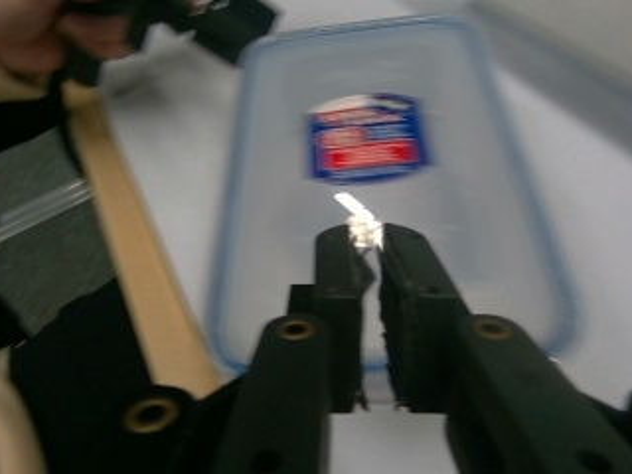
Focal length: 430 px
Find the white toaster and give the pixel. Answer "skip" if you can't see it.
skip
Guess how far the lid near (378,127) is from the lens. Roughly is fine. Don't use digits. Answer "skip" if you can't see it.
two hundred eighty-eight millimetres
